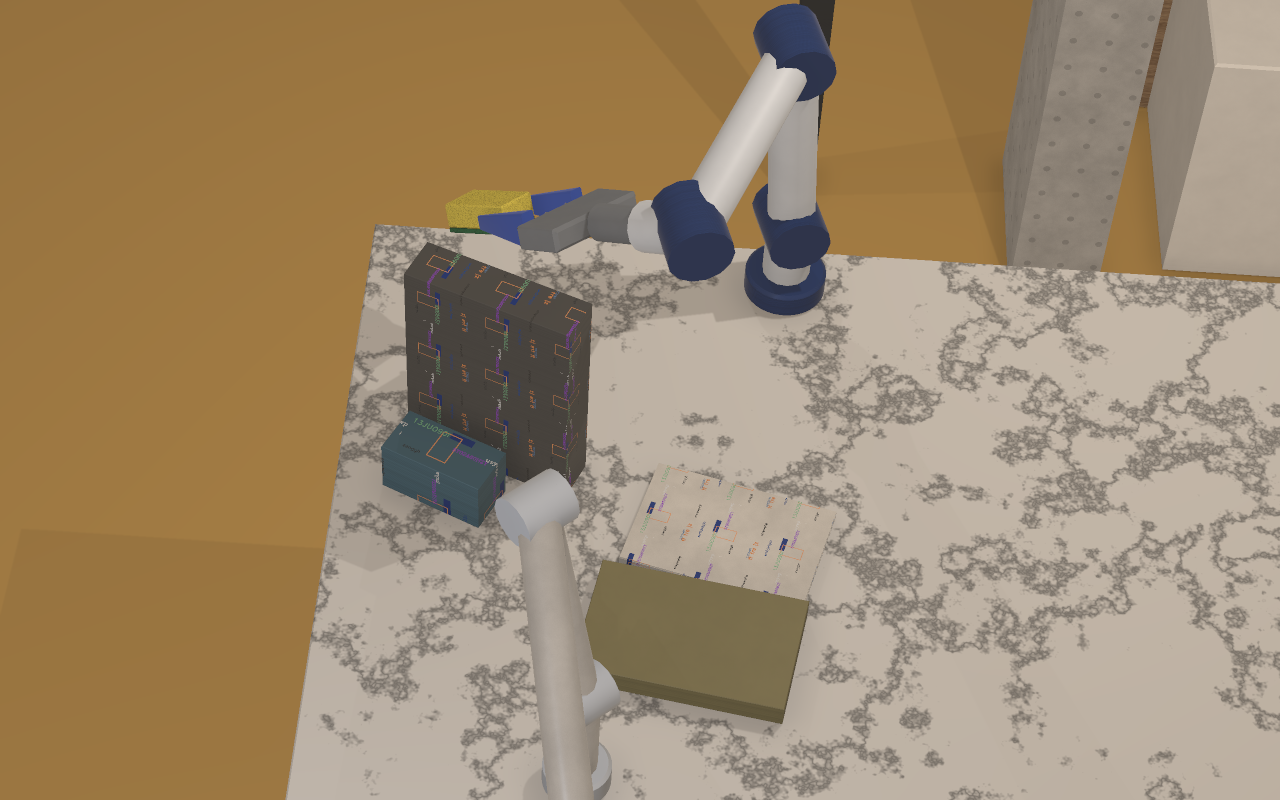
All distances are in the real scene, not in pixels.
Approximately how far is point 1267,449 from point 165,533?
5.209ft

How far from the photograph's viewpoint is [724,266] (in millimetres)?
3161

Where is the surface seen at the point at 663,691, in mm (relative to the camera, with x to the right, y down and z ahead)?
(26, 319, 3157)

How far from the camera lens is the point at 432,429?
331.6cm

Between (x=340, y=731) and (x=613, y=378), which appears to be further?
(x=613, y=378)

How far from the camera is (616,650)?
3.175 metres

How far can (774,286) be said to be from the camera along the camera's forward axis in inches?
139.15

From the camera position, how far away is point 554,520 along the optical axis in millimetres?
2818

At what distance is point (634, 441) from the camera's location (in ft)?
11.185

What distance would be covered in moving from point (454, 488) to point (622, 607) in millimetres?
242

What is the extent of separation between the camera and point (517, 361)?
126.24 inches

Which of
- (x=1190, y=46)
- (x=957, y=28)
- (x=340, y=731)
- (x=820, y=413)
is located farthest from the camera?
(x=957, y=28)

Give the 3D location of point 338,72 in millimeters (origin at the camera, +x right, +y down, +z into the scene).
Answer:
(-498, -541, 4767)

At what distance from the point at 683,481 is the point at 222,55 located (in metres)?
1.737

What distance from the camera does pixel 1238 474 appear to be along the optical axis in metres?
3.414

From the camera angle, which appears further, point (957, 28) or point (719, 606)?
point (957, 28)

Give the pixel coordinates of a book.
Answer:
(727,534)

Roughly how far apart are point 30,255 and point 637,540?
1549 millimetres
